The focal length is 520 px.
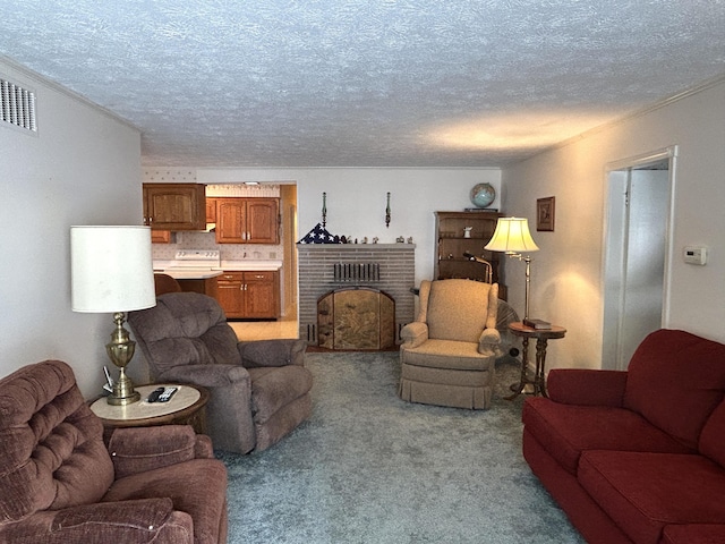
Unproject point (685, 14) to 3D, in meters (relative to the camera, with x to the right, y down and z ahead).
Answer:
(1.15, -0.92, 1.86)

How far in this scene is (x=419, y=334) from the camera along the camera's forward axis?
4520mm

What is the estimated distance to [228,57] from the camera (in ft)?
7.57

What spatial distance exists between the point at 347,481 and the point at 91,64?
2.55 metres

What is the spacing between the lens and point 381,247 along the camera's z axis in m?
6.41

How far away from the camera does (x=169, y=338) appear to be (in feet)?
11.3

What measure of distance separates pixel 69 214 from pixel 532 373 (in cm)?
430

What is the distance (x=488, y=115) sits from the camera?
137 inches

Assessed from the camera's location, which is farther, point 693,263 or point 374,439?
point 374,439

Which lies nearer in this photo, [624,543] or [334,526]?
[624,543]

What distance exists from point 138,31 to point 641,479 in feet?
8.69

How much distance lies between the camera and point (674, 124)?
3078 mm

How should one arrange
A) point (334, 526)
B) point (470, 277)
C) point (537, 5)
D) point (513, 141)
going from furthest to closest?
point (470, 277) > point (513, 141) > point (334, 526) > point (537, 5)

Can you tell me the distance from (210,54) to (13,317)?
1521 millimetres

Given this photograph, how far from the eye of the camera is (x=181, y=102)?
124 inches

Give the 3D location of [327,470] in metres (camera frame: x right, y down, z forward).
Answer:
(-0.21, 1.21, 3.16)

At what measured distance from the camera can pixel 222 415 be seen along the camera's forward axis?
323 cm

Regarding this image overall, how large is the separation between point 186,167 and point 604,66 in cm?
516

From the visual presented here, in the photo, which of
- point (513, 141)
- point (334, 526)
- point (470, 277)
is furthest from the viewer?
point (470, 277)

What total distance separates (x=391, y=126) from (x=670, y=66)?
189 centimetres

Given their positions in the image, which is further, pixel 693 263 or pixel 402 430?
pixel 402 430

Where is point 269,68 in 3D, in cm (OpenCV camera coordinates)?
(-45, -97, 248)

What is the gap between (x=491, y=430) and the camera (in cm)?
381
